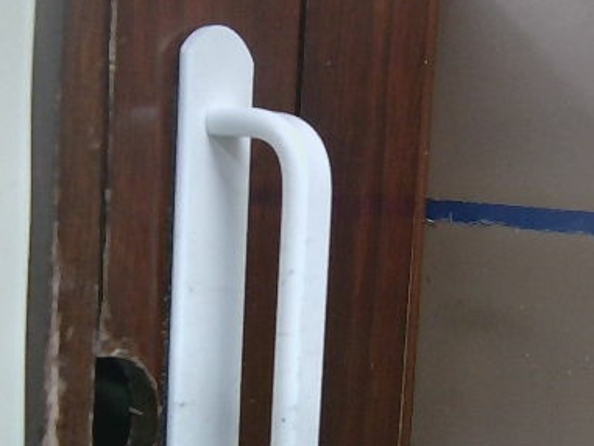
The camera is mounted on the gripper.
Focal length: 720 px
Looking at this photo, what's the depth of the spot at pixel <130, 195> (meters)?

Roughly 0.173 meters

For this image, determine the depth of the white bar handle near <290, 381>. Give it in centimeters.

Roughly 17.7 centimeters

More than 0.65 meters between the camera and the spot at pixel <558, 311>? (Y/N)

N

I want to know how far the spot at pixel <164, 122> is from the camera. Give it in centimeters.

Roughly 18.1 centimeters

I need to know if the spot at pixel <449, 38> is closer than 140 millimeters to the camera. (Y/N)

N

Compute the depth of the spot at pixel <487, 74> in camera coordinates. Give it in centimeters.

Roughly 31.9 centimeters

